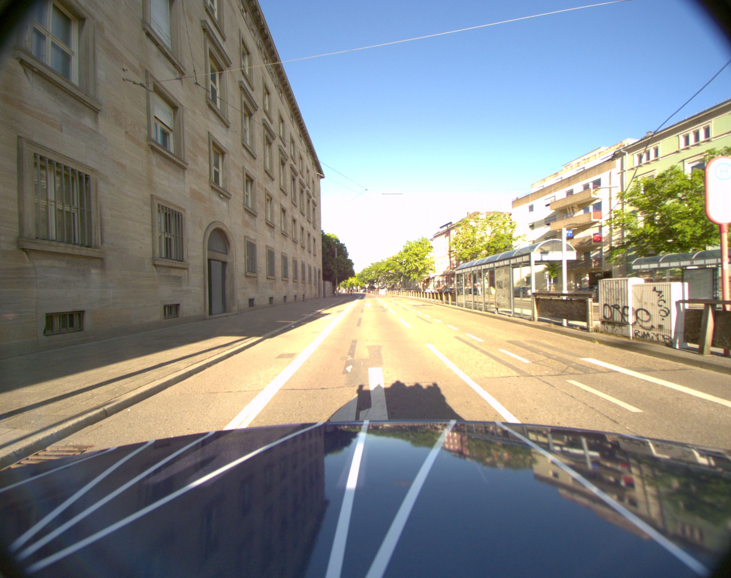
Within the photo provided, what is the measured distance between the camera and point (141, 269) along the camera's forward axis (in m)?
8.46

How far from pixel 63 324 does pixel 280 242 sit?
1627 cm

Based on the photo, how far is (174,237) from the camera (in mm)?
10125

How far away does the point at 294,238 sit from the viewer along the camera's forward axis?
2687 cm

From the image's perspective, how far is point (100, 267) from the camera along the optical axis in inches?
281

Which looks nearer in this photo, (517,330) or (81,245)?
(81,245)

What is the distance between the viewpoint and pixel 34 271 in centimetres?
574

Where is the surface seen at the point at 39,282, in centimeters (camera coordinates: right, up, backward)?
(-743, 20, -582)

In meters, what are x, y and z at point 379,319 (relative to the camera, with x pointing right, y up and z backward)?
(0.67, -1.47, -13.55)

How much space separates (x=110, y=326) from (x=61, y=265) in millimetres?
2003

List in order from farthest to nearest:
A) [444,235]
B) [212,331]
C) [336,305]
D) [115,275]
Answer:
1. [444,235]
2. [336,305]
3. [212,331]
4. [115,275]

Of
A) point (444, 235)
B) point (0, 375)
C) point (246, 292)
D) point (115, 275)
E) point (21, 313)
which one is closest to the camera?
point (0, 375)

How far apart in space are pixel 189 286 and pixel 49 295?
4681mm

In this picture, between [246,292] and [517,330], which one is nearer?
[517,330]

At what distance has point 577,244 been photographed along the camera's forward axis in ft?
103

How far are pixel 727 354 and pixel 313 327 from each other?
11.2 meters

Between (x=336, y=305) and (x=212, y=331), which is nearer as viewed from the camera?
(x=212, y=331)

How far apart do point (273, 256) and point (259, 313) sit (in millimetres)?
5899

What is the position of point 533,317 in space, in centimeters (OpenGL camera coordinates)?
(614, -92, -945)

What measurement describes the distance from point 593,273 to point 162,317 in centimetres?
4542

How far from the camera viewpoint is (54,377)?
473 centimetres

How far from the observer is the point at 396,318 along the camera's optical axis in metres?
14.0

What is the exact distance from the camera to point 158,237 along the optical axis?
909cm
